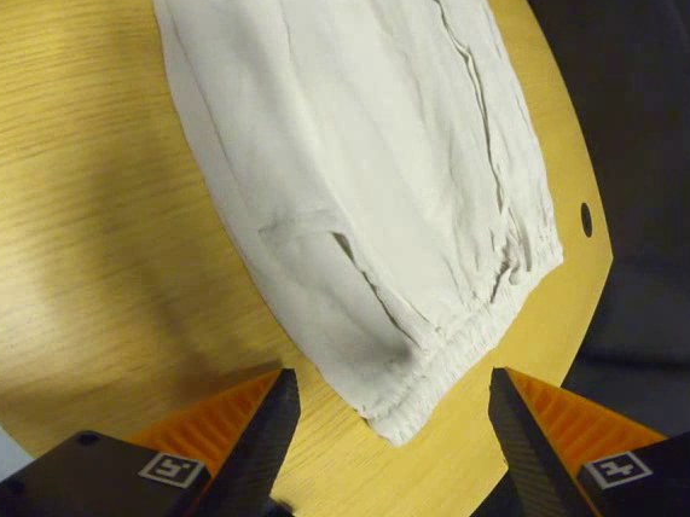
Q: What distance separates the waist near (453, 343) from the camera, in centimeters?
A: It's 24.6 centimeters away.
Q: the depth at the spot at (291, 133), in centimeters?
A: Maybe 17.3 centimeters.
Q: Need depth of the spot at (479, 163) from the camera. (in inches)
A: Its depth is about 11.4 inches.
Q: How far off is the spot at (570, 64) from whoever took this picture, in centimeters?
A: Roughly 58.5 centimeters from the viewpoint.
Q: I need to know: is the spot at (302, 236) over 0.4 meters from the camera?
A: no
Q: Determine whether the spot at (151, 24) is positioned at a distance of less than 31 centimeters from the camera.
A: yes
